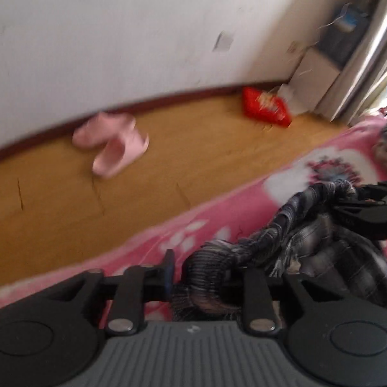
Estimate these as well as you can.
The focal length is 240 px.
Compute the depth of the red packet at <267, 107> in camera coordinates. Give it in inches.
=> Close to 43.4 inches.
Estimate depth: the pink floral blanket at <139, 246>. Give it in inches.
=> 9.1 inches or so.
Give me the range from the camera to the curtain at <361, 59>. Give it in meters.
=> The depth is 0.894 meters.
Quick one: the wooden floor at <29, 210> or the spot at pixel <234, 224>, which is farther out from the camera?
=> The wooden floor at <29, 210> sits farther back.
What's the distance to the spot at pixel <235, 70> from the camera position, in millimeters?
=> The camera is 1049 millimeters from the spot at pixel <235, 70>.
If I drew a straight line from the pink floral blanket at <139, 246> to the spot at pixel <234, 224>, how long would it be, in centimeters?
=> About 10.4 centimeters apart.
